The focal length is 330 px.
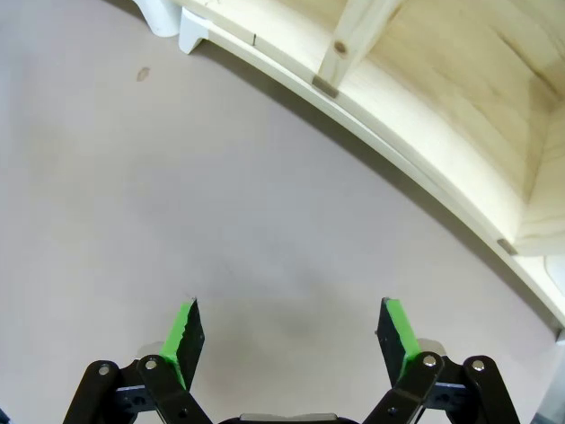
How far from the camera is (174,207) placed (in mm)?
248

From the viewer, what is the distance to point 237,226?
0.827 ft

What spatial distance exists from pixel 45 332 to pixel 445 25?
44.7 cm

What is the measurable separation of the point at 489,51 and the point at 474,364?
11.29 inches

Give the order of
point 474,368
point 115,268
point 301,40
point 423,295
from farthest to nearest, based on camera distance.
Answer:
1. point 423,295
2. point 115,268
3. point 301,40
4. point 474,368

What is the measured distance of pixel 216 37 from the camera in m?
0.231

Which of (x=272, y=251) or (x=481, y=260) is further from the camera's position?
(x=481, y=260)

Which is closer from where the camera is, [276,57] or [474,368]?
[474,368]

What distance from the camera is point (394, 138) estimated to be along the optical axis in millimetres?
214

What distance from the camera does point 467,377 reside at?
80 mm

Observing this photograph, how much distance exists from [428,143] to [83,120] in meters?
0.289

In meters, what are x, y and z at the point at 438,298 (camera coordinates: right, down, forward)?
(0.142, 0.078, 0.264)

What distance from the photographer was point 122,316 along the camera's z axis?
0.227 meters

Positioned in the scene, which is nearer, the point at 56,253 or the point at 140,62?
the point at 56,253

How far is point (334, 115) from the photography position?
0.768ft

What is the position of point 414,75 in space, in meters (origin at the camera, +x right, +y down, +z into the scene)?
(0.100, -0.104, 0.218)

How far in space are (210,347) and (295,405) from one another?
8.6cm

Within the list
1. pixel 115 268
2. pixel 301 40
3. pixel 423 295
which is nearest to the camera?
pixel 301 40

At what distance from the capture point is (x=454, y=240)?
0.903 ft

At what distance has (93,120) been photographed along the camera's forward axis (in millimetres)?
250

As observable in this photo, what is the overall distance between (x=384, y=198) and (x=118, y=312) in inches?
9.53

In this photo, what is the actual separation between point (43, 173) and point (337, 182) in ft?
0.866

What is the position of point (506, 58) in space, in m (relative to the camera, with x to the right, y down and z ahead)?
(0.218, -0.151, 0.237)
